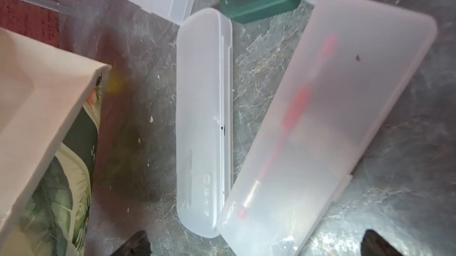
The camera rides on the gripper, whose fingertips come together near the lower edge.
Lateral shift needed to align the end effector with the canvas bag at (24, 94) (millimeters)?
269mm to the left
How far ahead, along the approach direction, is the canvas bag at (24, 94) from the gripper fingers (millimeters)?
175mm
